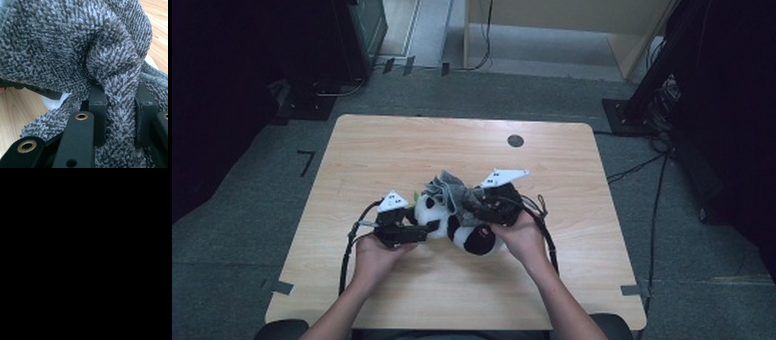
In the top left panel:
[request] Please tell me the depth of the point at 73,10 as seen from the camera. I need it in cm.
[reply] 7.6 centimetres
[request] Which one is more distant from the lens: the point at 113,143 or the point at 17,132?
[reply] the point at 17,132
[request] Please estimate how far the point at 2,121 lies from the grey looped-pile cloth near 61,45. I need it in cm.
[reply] 21.5 centimetres
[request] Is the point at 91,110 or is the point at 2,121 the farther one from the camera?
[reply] the point at 2,121
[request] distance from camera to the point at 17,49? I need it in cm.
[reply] 8.2 centimetres
